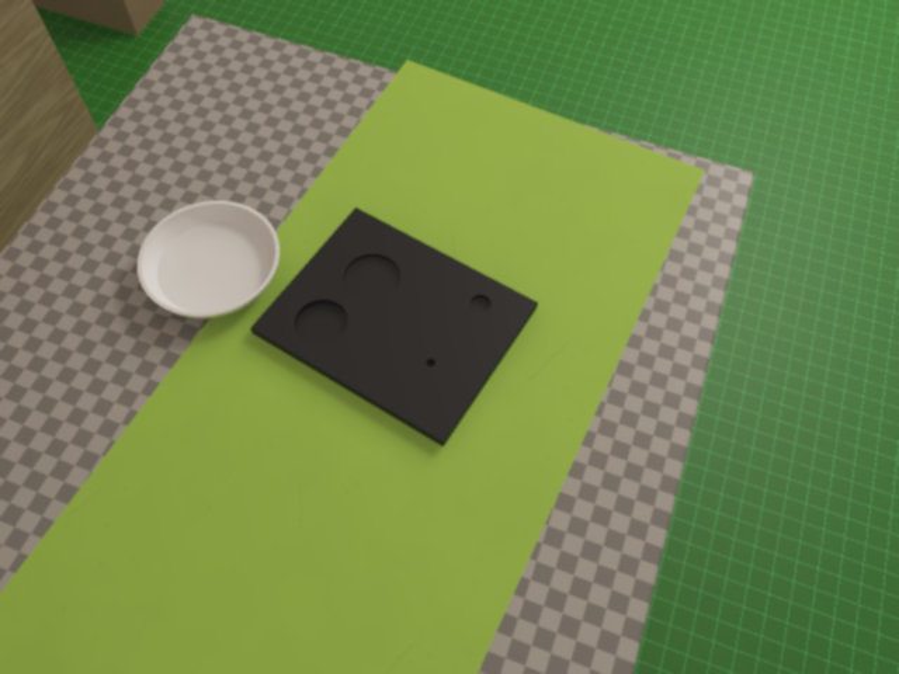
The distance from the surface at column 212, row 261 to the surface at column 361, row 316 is 12 cm.
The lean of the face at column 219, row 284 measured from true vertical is 90 deg.
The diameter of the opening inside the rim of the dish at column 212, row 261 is 10 cm.
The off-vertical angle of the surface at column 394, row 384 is 90 deg.
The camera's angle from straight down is 29 deg.
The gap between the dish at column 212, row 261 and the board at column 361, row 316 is 1 cm.
